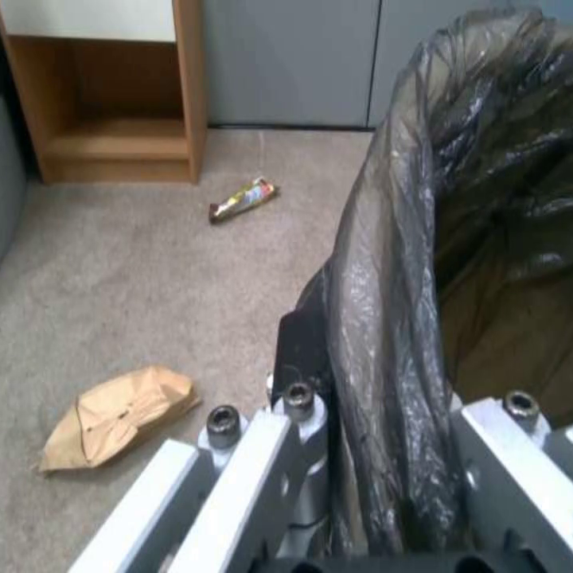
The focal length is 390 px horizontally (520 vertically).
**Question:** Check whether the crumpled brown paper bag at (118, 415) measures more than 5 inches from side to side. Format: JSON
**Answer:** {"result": false}

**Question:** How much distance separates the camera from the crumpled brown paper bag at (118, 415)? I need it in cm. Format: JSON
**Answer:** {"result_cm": 52.5}

